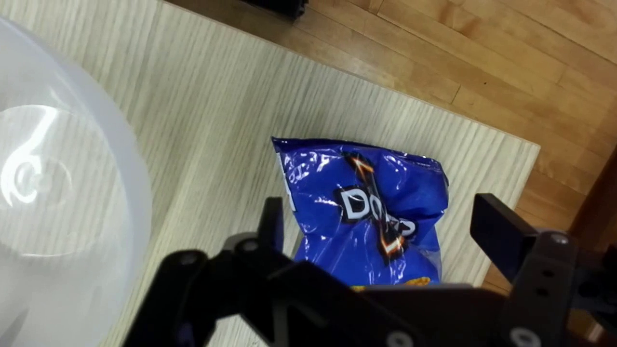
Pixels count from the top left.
Give the 3D distance separating the spot at (x=178, y=191) and the spot at (x=418, y=136). [cm] Format: JSON
Answer: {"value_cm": 17.5}
Camera distance of the spot at (x=418, y=136)? [cm] Format: JSON
Answer: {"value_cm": 25.2}
what is distance between the spot at (x=386, y=222) and the spot at (x=351, y=165)
[cm] Format: JSON
Answer: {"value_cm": 3.9}
